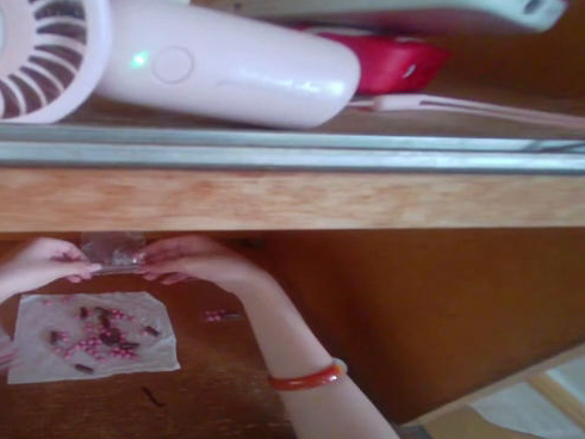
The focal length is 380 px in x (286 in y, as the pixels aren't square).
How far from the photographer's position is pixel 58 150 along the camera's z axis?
0.076 metres

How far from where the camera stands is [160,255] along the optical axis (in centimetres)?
39.4

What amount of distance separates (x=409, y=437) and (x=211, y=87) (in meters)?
0.440

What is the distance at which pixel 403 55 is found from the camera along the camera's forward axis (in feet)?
0.694

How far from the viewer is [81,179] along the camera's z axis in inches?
3.16

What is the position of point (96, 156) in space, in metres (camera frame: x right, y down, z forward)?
(-0.043, -0.020, 0.081)

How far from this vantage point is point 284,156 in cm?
10.4

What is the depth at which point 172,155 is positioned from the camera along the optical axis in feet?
0.297

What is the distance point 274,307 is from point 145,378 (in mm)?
161

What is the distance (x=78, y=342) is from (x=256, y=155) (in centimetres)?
36.7

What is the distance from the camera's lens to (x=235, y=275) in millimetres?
346

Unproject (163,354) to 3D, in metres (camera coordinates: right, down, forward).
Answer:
(-0.125, 0.188, 0.370)

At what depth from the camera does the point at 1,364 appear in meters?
0.284

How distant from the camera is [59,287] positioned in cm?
40.3

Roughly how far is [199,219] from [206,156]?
2.3 cm

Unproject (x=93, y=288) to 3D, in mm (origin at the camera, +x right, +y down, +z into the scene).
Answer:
(-237, 113, 423)

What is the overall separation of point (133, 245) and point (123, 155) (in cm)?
32.2

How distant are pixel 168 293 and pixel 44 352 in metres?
0.177
